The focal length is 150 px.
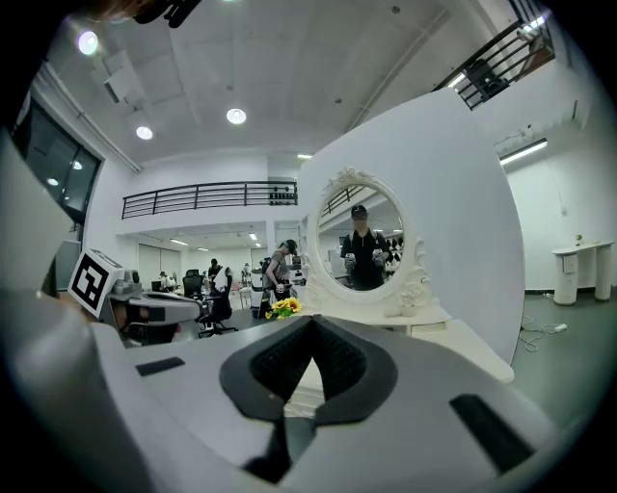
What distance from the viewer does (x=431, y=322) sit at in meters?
0.422

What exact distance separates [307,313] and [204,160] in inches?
222.41

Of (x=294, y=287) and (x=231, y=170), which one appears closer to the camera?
(x=294, y=287)

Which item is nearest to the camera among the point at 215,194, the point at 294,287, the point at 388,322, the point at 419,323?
the point at 419,323

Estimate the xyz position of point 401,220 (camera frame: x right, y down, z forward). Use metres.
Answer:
(0.427, -0.117, 0.616)

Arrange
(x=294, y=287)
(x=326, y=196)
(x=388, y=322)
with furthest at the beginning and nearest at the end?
(x=294, y=287), (x=326, y=196), (x=388, y=322)

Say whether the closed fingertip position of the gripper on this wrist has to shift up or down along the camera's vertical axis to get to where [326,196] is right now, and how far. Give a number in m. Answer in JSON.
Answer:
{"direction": "up", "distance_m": 0.320}

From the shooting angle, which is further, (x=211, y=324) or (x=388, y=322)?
(x=211, y=324)

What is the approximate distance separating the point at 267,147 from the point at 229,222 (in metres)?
2.923

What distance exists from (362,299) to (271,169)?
5.042m

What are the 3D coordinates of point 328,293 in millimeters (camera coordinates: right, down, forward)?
(95, 259, 754)

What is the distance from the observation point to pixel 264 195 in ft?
13.440

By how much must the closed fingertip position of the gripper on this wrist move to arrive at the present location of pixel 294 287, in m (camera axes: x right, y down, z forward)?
(-0.204, 0.509, 1.763)

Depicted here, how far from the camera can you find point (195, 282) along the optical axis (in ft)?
8.930

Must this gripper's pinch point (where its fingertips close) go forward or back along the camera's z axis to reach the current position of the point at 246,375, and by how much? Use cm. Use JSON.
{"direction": "back", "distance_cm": 6.8}

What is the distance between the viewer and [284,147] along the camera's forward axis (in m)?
4.545

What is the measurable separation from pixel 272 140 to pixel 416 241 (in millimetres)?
5363

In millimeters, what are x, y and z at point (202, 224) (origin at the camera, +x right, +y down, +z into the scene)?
(-2944, -549, 3451)

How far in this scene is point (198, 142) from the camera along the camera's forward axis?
3452mm

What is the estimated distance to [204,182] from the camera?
11.980 ft

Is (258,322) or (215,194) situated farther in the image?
(215,194)

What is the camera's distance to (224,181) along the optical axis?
3.827 m

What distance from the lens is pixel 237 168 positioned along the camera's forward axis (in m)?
4.066

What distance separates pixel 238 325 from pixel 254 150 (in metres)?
5.188

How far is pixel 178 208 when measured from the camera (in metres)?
3.304

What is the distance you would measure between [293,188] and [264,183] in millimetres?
906

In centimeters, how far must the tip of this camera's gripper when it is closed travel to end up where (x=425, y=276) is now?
69.7
